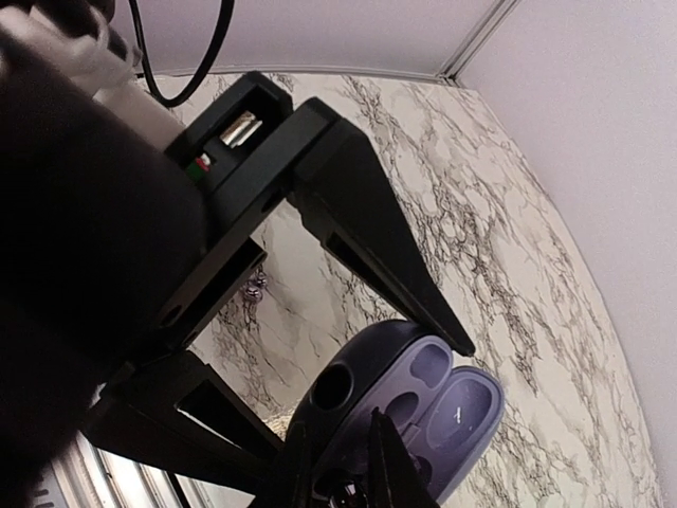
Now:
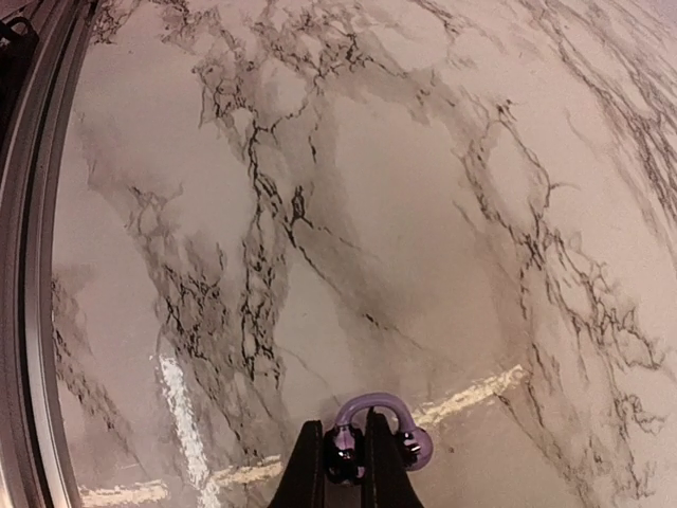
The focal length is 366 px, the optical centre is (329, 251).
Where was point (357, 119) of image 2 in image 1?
[281, 227]
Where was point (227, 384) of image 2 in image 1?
[241, 333]
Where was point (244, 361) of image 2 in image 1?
[246, 324]
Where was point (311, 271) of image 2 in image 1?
[267, 292]
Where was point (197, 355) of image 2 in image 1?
[228, 323]
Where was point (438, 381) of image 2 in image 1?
[312, 331]
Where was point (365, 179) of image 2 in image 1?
[285, 256]
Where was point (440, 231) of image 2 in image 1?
[313, 278]
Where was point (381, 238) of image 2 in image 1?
[291, 281]
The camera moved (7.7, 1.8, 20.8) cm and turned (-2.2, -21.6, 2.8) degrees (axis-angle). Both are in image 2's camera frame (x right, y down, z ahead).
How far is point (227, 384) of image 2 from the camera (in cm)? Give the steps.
Match in image 1: (241, 333)
Lens distortion: too large to triangulate
Depth by eye ≈ 10.6 cm
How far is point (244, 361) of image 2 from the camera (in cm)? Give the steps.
Match in image 1: (246, 324)
Lens distortion: small
With the camera's turn undone = (246, 324) rotated by (2.2, 21.6, -2.8) degrees = (389, 309)
Parallax in x = 389 - 244 = 145 px
Pixels from centre = 389 - 329 = 60 px
Depth = (focal length * move right - pixels from centre * move ahead) / parallax = (366 * 7.7 - 60 * 20.8) / 145 = (2818.2 - 1248) / 145 = 1570.2 / 145 = 10.8 cm
